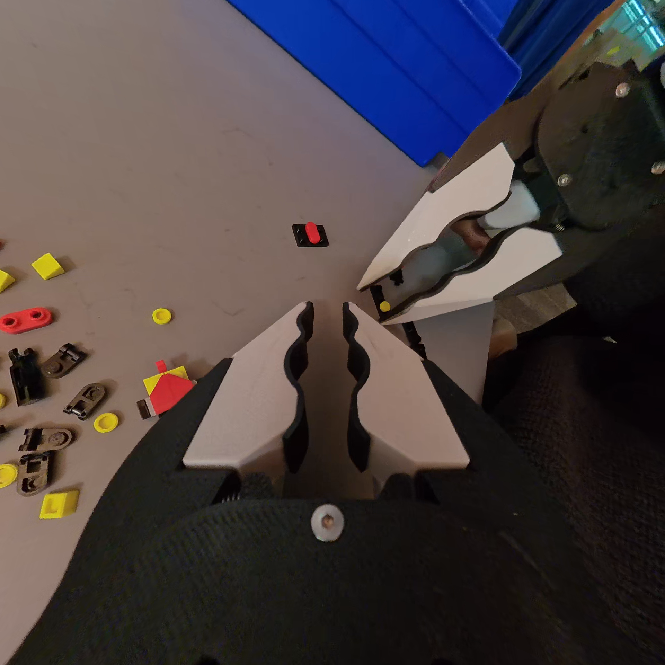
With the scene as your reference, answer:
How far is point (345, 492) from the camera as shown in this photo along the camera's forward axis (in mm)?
157

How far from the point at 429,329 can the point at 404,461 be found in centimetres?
17.8

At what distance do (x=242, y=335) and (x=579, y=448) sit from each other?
0.703 feet

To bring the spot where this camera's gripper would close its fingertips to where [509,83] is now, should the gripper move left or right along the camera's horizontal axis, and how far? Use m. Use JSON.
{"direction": "right", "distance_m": 0.135}

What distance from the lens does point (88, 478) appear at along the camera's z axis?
111mm

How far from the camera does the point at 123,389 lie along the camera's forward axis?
0.124 m

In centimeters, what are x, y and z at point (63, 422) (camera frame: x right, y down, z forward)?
(-10.8, 3.6, 11.2)

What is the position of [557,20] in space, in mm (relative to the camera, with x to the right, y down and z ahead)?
(954, -1323, 1183)

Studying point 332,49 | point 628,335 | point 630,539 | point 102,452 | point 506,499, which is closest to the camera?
point 506,499

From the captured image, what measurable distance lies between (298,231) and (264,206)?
0.091 ft

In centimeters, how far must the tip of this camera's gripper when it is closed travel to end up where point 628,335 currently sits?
30.1

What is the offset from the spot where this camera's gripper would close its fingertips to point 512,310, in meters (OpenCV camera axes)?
(1.066, -0.118, 1.500)

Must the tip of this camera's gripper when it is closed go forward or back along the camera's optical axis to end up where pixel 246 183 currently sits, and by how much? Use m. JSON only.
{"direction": "forward", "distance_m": 0.036}

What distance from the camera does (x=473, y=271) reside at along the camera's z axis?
15.6 centimetres

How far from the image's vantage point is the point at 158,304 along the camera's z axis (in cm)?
14.1

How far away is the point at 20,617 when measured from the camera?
0.093m

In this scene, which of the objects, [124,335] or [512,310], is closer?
[124,335]

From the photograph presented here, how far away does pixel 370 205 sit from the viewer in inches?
9.44

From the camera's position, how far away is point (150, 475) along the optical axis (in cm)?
6.1

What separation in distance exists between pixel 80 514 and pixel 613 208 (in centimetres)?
27.4

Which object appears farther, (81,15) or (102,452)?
(81,15)

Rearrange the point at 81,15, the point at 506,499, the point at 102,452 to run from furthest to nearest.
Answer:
the point at 81,15, the point at 102,452, the point at 506,499

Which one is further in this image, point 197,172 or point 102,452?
point 197,172

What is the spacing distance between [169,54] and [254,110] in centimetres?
6.0

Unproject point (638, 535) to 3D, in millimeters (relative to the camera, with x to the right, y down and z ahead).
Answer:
(152, 101, 139)

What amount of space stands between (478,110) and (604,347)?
0.810 feet

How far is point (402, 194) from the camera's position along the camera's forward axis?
0.877 feet
